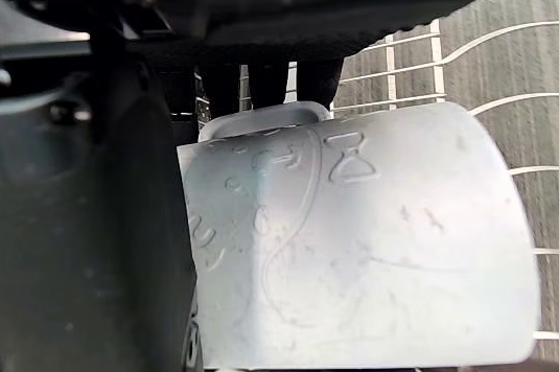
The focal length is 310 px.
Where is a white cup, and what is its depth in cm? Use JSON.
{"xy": [358, 239], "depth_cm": 7.0}
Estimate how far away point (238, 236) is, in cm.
7.7
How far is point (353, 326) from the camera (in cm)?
6.6
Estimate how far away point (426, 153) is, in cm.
7.3
